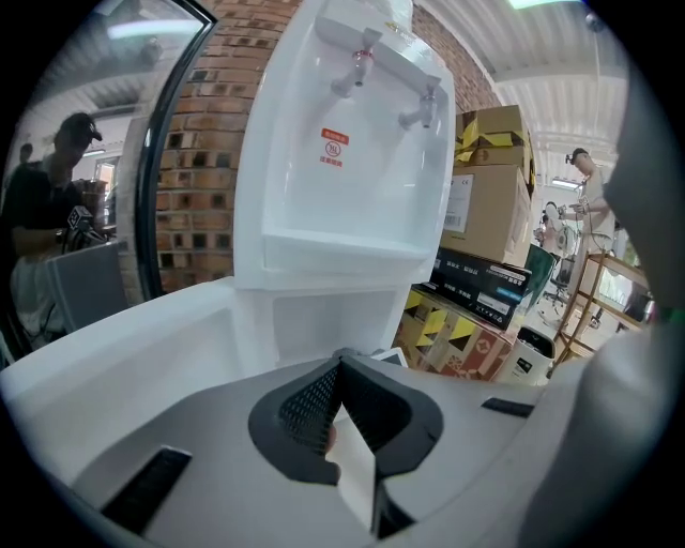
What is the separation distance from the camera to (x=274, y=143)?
12.0 cm

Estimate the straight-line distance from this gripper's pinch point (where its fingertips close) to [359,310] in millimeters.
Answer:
182

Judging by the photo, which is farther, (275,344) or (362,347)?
(362,347)

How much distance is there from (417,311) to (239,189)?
536 millimetres

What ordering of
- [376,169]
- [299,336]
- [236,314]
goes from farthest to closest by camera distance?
[299,336], [376,169], [236,314]

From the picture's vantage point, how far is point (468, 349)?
0.338 meters

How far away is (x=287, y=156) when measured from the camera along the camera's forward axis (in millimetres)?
145

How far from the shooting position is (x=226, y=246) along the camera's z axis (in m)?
0.432

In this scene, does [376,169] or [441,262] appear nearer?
[376,169]

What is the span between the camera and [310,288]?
18.0cm

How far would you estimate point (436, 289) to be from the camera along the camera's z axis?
49.2 cm

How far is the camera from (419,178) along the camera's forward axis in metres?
0.234

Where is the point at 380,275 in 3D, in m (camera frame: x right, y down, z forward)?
(0.051, 0.007, 0.215)

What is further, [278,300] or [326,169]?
[278,300]

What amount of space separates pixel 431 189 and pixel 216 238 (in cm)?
55.8

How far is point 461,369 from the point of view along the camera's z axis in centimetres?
34.3

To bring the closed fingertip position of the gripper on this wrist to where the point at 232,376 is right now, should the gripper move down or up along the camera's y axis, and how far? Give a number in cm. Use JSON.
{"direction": "down", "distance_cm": 8.8}

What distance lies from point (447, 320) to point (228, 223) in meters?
0.696

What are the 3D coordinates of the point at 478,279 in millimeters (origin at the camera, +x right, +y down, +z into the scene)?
(377, 27, 370)

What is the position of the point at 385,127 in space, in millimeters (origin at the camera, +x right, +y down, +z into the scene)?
(62, -207, 185)

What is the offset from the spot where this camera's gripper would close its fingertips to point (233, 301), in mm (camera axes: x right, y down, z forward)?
(-124, -20, 42)

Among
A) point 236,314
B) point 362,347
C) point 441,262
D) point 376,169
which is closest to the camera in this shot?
point 236,314

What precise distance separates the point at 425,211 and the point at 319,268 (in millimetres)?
203

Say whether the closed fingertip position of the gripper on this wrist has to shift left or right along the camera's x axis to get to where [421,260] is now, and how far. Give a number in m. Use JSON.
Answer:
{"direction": "right", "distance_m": 0.115}

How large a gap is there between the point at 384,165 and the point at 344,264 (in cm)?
15.9

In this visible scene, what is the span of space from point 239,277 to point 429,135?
35.5 centimetres

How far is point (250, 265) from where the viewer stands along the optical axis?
0.144 m
